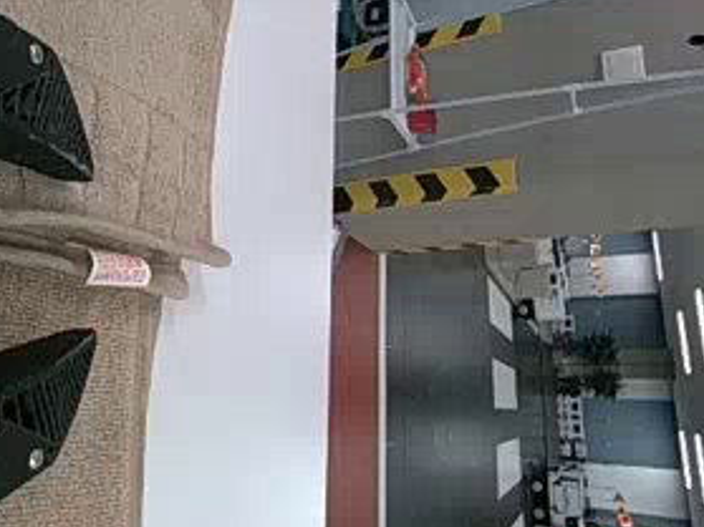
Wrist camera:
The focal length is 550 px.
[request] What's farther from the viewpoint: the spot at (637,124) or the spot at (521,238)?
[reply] The spot at (521,238).
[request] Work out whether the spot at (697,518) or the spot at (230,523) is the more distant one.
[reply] The spot at (697,518).
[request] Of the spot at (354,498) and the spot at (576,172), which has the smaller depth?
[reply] The spot at (576,172).
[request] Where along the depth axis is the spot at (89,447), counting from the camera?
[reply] 0.20 m.
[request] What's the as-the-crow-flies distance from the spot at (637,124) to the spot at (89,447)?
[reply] 2.02 m.
